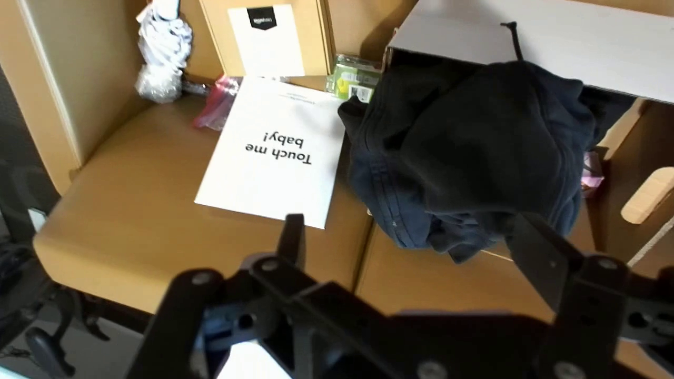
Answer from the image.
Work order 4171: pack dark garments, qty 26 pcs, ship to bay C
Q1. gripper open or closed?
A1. Open

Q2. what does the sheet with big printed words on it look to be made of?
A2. Paper or thin card

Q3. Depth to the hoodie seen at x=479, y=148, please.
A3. From where the picture was taken, the hoodie seen at x=479, y=148 is about 36.7 cm away.

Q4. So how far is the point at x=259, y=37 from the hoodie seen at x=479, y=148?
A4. The direct distance between the point at x=259, y=37 and the hoodie seen at x=479, y=148 works out to 50.8 cm.

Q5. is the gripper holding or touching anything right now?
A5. No, it doesn't appear to be holding anything.

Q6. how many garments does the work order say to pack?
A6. 26 pcs

